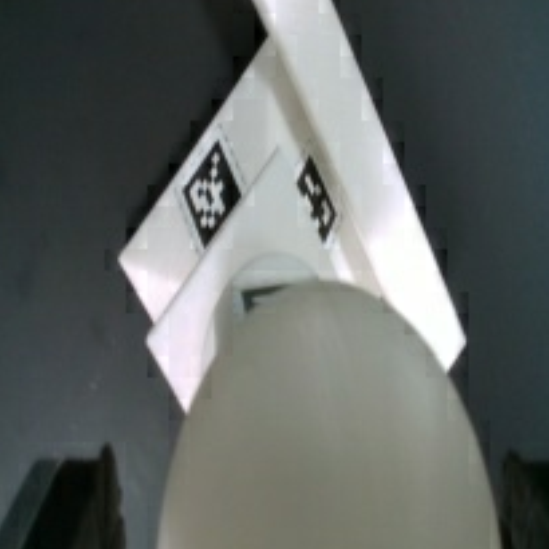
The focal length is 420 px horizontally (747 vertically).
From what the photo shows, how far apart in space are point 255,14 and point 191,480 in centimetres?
14.1

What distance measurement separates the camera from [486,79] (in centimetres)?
20.1

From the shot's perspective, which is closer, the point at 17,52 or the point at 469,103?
the point at 17,52

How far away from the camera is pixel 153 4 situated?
0.181 metres

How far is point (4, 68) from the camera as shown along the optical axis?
179 mm

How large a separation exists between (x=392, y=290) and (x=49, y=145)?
152 millimetres

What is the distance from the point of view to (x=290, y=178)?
13.5 cm

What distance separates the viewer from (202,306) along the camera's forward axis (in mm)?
138

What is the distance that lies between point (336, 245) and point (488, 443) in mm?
114

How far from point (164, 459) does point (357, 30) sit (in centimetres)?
14.9

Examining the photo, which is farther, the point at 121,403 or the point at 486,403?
the point at 486,403

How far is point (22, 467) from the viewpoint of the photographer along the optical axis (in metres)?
0.205

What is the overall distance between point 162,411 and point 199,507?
0.145 m

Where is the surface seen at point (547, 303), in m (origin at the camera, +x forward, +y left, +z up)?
(0.222, -0.144, -0.009)

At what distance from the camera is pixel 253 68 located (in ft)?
0.595

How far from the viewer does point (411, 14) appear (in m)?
0.193

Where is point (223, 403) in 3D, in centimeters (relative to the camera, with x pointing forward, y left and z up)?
(7.3, 0.9, -1.3)

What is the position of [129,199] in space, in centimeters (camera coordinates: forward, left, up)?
(19.2, 6.5, 1.9)

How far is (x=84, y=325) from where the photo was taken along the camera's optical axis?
198mm

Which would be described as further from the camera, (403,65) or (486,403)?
(486,403)

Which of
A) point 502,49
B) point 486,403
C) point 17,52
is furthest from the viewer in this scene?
point 486,403

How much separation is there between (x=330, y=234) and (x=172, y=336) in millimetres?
82

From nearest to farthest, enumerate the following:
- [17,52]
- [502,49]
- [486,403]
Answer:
[17,52], [502,49], [486,403]
